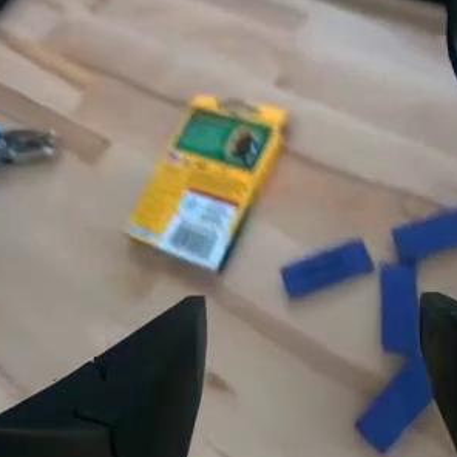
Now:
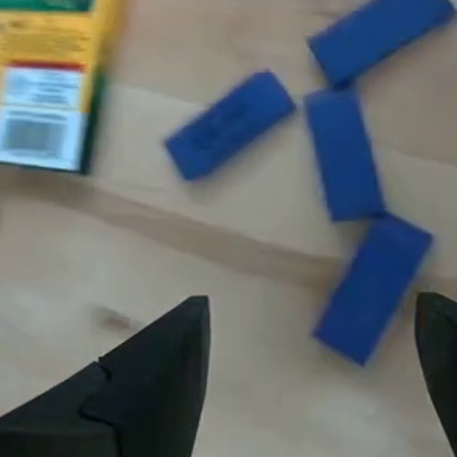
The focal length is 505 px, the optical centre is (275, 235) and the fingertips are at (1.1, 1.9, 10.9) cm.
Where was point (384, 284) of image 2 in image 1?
[410, 402]
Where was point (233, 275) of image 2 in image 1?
[307, 370]
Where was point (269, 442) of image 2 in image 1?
out of view
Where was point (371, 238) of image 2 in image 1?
[407, 369]
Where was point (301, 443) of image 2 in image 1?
out of view
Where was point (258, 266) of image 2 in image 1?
[325, 368]
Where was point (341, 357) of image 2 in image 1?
[370, 446]
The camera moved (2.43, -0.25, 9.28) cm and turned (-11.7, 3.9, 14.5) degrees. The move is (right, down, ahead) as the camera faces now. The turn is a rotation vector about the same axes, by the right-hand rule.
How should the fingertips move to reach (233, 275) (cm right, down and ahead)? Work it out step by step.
In image 1: (307, 370)
Lens distortion: small
Corrected for the turn = (307, 370) rotated by (11.7, -3.9, -14.5) degrees = (291, 257)
Parallax in x = 291 − 233 = 58 px
Pixels from centre = 291 − 275 = 16 px
Depth = (focal length × move right − pixels from centre × move ahead) ÷ parallax = (505 × 2.43 − 16 × 9.28) ÷ 58 = (1227.15 − 148.48) ÷ 58 = 1078.67 ÷ 58 = 18.6 cm
Right of the camera = (x − centre x) × depth ÷ focal length = (233 − 275) × 18.6 ÷ 505 = -1.5 cm
Down from the camera = (y − centre y) × depth ÷ focal length = (275 − 235) × 18.6 ÷ 505 = 1.5 cm
Offset = (right, down, depth) − fingertips = (-1.5, 1.5, 18.6) − (1.1, 1.9, 10.9) = (-2.6, -0.4, 7.7) cm
Between the fingers? no
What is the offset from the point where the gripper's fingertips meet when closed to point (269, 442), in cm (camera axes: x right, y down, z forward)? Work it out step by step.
In image 1: out of view, so can't triangulate
Depth ≈ 18.1 cm
Right of the camera = (x − centre x) × depth ÷ focal length = (269 − 275) × 18.1 ÷ 505 = -0.2 cm
Down from the camera = (y − centre y) × depth ÷ focal length = (442 − 235) × 18.1 ÷ 505 = 7.4 cm
Offset = (right, down, depth) − fingertips = (-0.2, 7.4, 18.1) − (1.1, 1.9, 10.9) = (-1.3, 5.5, 7.2) cm
Between the fingers? no
